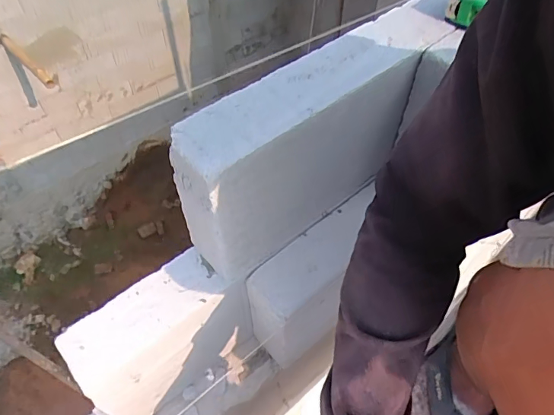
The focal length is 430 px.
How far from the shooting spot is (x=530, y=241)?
8.13 inches

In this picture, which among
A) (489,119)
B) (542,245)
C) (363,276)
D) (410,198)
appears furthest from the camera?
(363,276)

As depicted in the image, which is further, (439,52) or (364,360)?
(439,52)

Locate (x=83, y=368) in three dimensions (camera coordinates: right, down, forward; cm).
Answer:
(-20.7, 17.2, 47.4)

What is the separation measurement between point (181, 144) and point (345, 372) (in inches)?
9.42

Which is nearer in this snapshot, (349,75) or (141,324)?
(349,75)

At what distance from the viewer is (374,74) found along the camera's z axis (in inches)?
17.35

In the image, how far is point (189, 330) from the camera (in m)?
0.531

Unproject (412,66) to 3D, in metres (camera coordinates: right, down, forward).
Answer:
(0.153, -0.159, 0.485)

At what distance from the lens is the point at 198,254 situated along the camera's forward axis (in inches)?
21.55

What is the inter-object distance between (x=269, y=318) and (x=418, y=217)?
10.25 inches

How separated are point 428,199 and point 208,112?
0.714 ft

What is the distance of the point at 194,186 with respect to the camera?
0.405m

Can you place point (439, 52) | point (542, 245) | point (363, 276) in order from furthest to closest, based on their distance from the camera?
point (439, 52), point (363, 276), point (542, 245)

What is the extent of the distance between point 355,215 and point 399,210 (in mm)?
258

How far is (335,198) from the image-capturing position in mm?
584

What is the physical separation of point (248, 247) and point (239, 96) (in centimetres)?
17.1

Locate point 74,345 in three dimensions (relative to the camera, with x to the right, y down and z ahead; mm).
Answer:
(-219, 150, 480)

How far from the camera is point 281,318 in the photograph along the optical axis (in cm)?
50.8

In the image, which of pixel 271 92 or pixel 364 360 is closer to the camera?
pixel 364 360

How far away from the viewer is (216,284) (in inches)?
20.75

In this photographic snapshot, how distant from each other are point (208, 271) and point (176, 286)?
41 millimetres

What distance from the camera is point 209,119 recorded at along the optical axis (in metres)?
0.406
